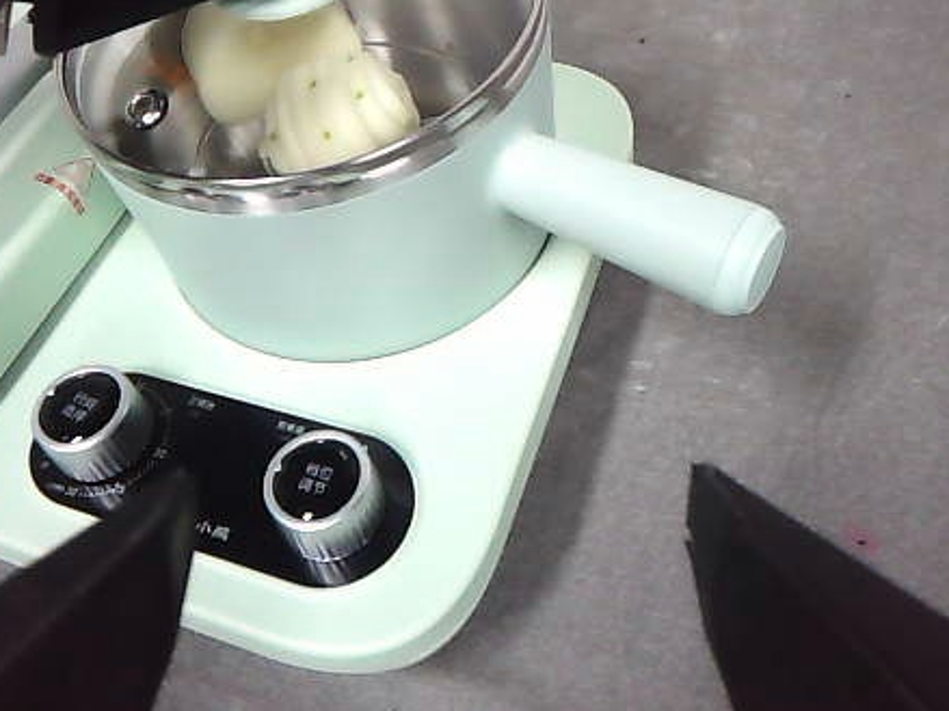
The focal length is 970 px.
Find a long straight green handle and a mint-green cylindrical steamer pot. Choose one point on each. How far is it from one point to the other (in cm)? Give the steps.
Long straight green handle: at (636, 219), depth ≈ 27.8 cm
Mint-green cylindrical steamer pot: at (355, 219), depth ≈ 28.3 cm
Gap across the image ≈ 8.1 cm
Depth gap = 28.3 - 27.8 = 0.5 cm
Distance = √(gap across the image² + depth gap²) = √(8.1² + 0.5²) = 8.1 cm
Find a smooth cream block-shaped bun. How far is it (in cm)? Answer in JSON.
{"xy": [249, 52], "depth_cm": 34.7}
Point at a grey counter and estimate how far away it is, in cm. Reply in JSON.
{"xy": [941, 11], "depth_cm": 48.4}
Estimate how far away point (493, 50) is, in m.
0.354
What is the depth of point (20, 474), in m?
0.325
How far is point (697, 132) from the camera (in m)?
0.458
